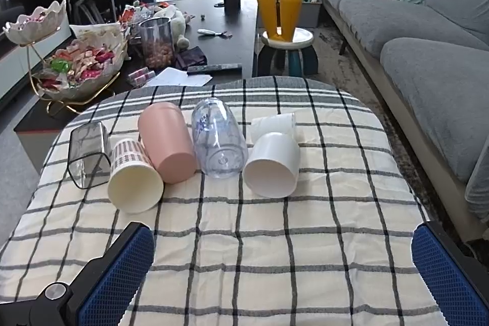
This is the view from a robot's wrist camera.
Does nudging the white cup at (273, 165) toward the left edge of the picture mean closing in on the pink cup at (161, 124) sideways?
yes
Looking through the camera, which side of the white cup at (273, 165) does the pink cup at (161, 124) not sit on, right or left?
right
